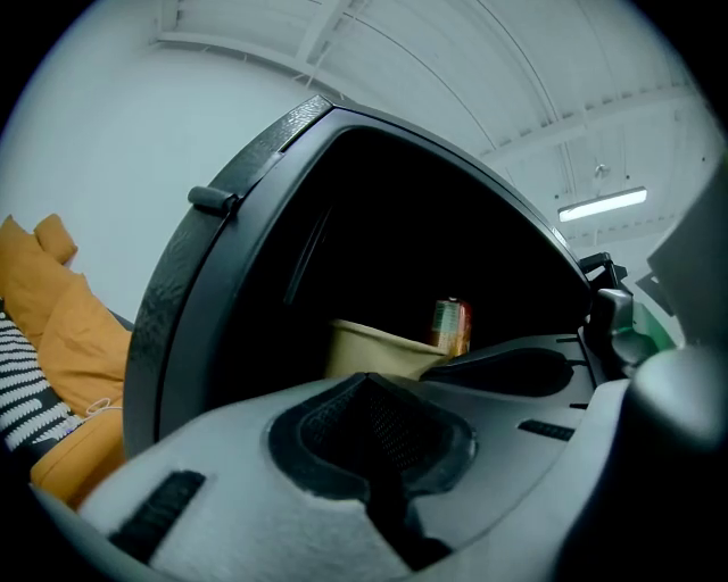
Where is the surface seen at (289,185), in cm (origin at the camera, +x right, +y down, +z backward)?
(-2.9, -4.1, -5.8)

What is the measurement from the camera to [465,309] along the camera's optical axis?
0.166 metres

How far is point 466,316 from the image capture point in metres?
0.165

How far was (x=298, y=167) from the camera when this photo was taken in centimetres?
6.0

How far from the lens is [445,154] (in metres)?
0.075

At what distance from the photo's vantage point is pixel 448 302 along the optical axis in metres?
0.169

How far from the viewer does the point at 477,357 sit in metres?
0.101

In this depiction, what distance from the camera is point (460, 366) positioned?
10.2 cm

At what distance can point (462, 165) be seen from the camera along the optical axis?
0.076 metres

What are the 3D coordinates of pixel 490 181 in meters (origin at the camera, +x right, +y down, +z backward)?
(0.079, -0.068, -0.081)

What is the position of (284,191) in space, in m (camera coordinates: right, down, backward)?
(-0.030, -0.038, -0.057)

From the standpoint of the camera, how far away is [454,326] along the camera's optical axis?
0.526 feet
